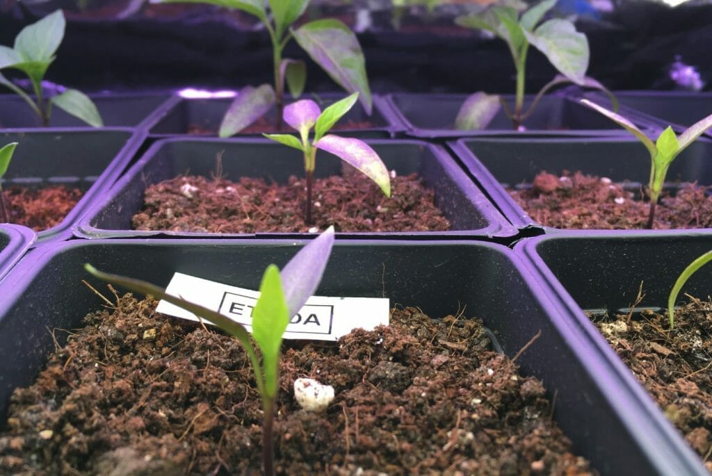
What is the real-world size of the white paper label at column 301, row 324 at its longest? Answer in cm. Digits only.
4.1

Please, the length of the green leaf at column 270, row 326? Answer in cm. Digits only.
1.8

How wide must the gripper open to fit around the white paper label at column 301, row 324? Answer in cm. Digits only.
0.9

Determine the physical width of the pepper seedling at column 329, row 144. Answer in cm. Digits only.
2.8

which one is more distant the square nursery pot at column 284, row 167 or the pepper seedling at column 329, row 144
square nursery pot

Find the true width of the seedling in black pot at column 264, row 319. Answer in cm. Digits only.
3.6

